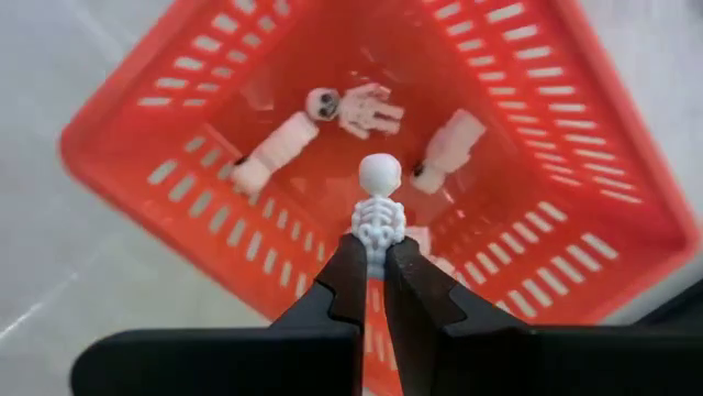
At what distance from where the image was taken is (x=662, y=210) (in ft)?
0.361

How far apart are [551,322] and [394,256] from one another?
3.03 inches

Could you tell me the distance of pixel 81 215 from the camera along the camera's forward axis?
14.4 centimetres

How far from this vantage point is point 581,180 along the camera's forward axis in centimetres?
13.6

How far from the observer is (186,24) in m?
0.077

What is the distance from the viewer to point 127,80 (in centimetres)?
7.9

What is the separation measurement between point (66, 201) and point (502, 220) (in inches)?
7.25

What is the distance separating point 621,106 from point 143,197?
12.7 cm

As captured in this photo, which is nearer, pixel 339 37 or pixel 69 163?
pixel 69 163

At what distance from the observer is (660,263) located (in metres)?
0.115

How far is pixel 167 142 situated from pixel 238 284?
0.160 feet

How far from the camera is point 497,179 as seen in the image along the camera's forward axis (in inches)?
6.12

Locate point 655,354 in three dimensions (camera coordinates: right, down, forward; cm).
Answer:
(3.1, 1.6, 3.6)

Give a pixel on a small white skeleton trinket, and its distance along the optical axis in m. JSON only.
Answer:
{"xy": [379, 209], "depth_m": 0.110}

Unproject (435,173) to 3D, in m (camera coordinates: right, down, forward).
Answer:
(0.034, -0.009, 0.142)

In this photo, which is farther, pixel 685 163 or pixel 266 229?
pixel 685 163

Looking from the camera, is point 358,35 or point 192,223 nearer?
point 192,223

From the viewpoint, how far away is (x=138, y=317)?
164 mm
